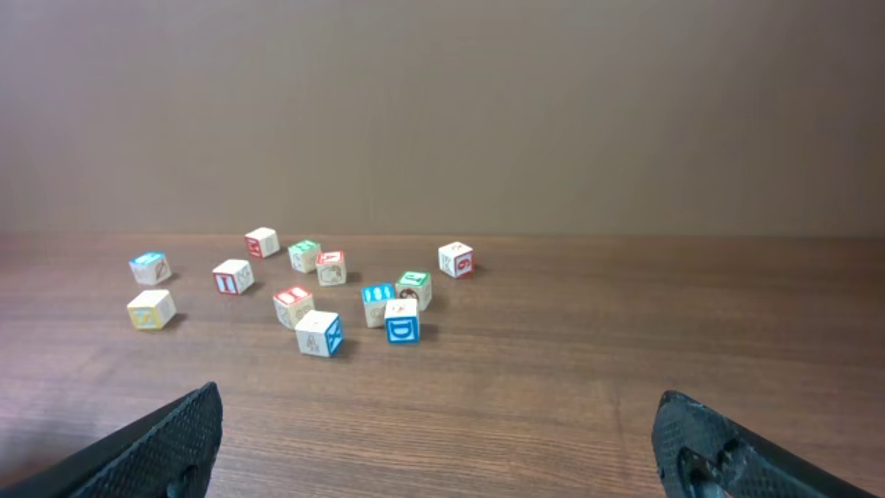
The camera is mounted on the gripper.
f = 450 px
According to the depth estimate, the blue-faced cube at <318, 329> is forty centimetres from the camera.
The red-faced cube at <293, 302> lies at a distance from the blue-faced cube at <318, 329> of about six centimetres.
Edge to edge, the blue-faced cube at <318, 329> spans four centimetres.
